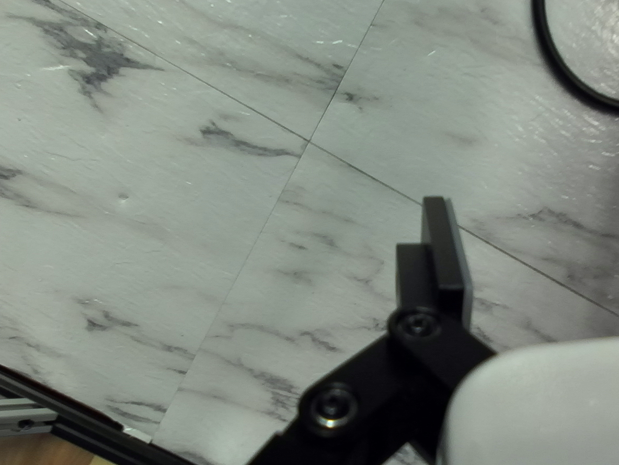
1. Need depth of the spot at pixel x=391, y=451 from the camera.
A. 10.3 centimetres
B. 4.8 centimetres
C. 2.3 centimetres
A. 10.3 centimetres
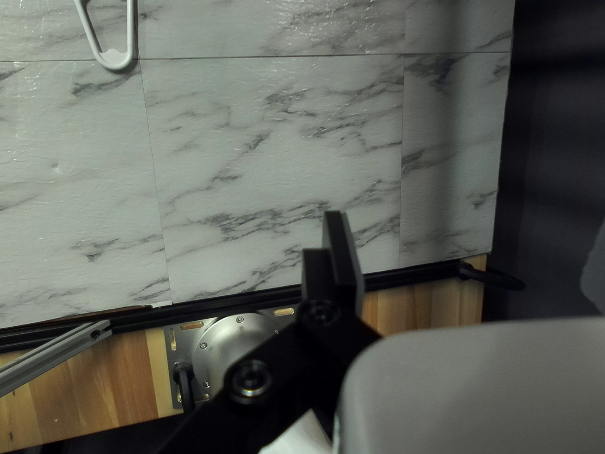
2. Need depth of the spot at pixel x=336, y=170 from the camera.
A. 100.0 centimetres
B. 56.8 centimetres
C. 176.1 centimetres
B. 56.8 centimetres
